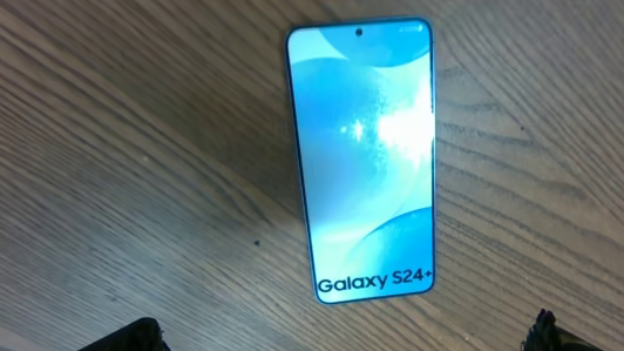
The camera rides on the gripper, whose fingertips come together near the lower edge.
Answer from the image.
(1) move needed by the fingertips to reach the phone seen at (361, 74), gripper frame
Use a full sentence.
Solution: My fingers reach the phone seen at (361, 74) once I move 0.6 cm to the right, 4.7 cm up and 13.3 cm forward.
